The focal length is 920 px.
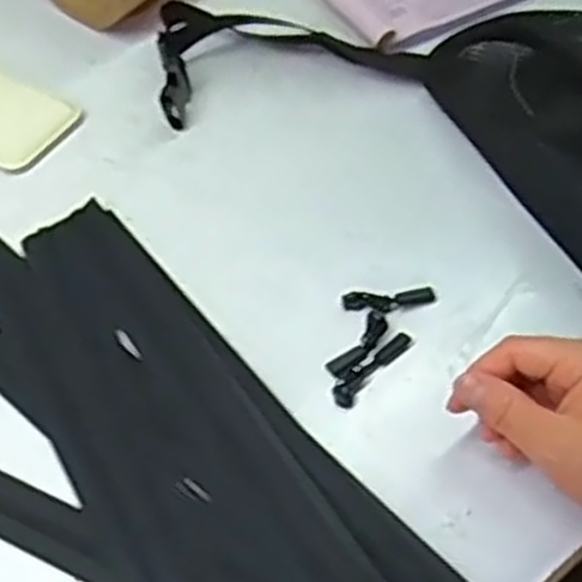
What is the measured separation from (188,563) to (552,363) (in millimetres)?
202

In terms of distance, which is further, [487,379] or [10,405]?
[10,405]

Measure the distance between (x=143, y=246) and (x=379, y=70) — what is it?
0.691 feet

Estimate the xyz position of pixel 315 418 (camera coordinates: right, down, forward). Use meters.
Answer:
(0.013, 0.069, 0.491)

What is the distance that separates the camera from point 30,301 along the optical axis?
54.1 centimetres

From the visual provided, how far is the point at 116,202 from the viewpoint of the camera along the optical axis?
57.7 centimetres

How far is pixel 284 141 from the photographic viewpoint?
60.6 cm

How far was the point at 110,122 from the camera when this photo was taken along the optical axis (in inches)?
24.25

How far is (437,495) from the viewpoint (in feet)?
1.518

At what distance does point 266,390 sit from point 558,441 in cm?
16.0

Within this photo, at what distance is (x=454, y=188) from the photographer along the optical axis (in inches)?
22.93

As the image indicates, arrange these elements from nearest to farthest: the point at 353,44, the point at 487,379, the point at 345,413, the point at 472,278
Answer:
the point at 487,379
the point at 345,413
the point at 472,278
the point at 353,44

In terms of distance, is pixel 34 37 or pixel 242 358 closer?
pixel 242 358

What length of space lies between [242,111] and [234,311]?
0.519ft

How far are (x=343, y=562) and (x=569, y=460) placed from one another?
0.120 metres

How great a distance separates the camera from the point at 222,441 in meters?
0.482

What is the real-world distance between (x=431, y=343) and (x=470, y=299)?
0.040 metres

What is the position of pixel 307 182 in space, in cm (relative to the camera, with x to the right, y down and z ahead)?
(1.1, -6.8, 58.8)

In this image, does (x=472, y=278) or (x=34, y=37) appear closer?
(x=472, y=278)

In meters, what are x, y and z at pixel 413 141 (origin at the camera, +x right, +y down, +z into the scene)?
(0.081, -0.098, 0.606)

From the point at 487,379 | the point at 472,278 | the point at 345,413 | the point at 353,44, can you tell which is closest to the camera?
the point at 487,379

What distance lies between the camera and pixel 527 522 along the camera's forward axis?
1.480ft

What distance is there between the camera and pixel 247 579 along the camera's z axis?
44.2 centimetres
